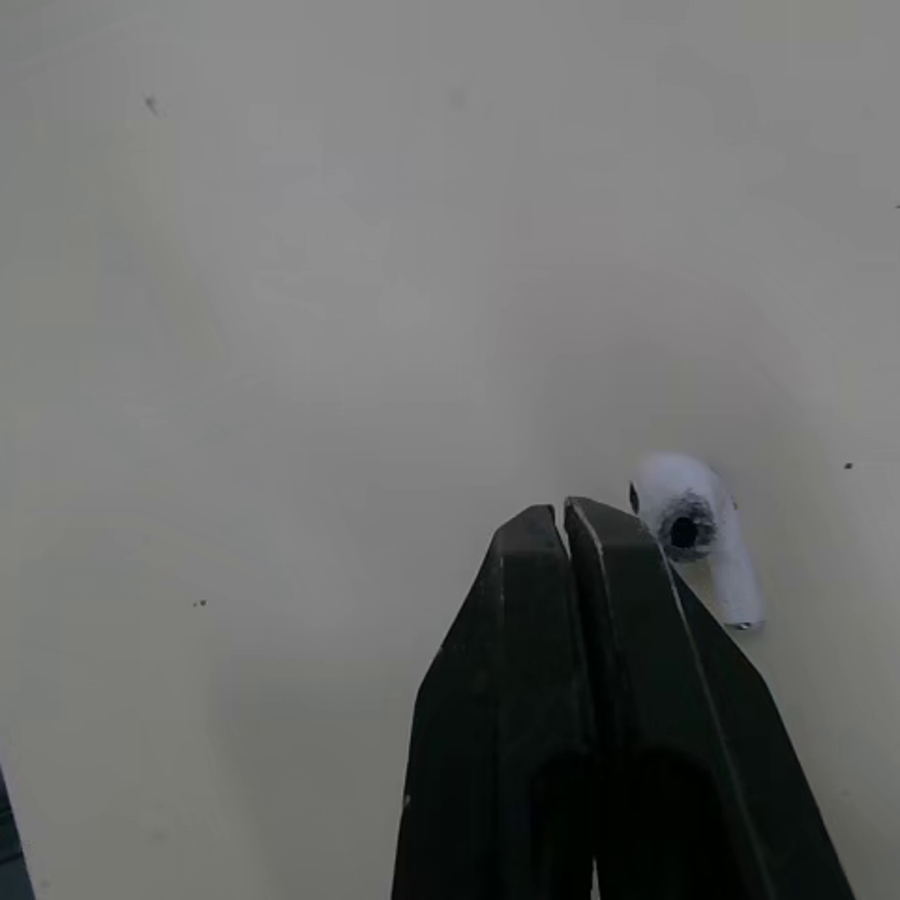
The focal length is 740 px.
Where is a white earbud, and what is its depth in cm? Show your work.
Position in the image: (681, 501)
Edges: (650, 456), (764, 618)
Size in the image = √((764 - 650)² + (618 - 456)²) = 198 px
Actual size ≈ 2.9 cm
Distance = focal length · actual size / size in the image = 740 · 2.9 / 198 = 10.8 cm
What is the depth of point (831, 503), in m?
0.11
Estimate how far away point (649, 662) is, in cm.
6.4
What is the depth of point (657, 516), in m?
0.11
